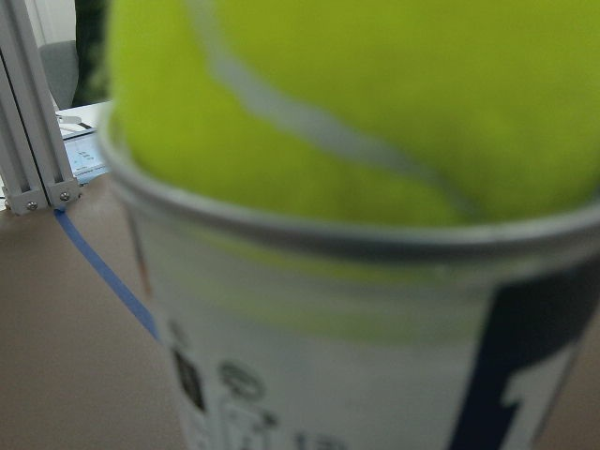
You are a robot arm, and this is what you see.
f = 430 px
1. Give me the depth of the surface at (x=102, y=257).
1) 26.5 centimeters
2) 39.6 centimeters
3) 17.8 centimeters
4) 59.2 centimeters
2
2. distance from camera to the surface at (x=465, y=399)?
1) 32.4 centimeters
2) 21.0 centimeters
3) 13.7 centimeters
3
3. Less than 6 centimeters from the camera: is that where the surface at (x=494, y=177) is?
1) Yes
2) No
2
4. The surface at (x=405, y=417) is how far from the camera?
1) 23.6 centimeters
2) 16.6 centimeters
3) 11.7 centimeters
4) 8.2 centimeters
3
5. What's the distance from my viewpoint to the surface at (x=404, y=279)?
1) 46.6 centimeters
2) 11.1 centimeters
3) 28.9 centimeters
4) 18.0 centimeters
2
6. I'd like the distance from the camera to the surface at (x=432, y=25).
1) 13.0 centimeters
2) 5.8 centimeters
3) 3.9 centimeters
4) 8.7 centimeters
1
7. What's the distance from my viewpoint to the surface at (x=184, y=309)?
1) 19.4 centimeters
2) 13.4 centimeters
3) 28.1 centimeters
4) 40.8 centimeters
2
